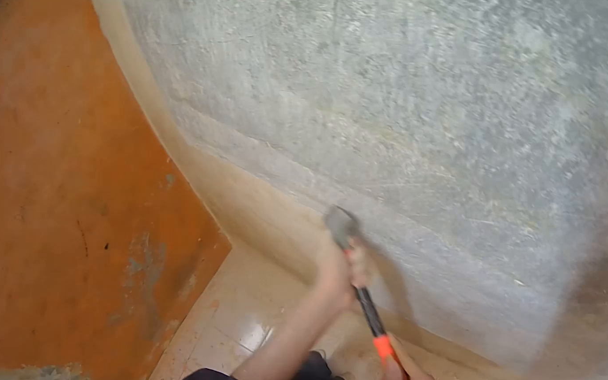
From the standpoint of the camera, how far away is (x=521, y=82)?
114mm

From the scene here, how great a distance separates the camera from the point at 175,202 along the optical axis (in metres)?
0.96

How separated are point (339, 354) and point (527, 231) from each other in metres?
1.33

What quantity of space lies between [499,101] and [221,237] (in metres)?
1.42

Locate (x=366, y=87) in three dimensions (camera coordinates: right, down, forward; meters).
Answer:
(0.047, -0.082, 0.202)

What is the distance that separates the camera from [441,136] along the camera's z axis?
0.623 feet

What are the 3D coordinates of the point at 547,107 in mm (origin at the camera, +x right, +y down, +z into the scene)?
(143, -57, 110)

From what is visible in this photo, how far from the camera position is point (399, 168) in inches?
9.87

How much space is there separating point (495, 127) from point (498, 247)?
0.519 feet

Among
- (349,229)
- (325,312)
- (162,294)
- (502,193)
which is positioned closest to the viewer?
(502,193)

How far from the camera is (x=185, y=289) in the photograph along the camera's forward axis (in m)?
1.27

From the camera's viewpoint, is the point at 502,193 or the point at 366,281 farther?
the point at 366,281

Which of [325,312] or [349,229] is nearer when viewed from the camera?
[325,312]

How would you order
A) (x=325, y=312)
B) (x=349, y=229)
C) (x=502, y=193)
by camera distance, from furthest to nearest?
1. (x=349, y=229)
2. (x=325, y=312)
3. (x=502, y=193)

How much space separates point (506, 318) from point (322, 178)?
1.368 ft

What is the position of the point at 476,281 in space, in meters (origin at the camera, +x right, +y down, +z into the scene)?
(0.247, 0.129, 0.319)

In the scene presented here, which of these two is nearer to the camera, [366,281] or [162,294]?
[366,281]

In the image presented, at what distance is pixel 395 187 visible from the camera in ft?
0.91

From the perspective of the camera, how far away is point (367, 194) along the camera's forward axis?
31.9 centimetres

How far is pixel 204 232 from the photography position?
4.078 feet

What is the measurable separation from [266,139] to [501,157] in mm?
289

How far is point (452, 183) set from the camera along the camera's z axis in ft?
0.72

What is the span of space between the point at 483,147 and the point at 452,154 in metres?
0.03
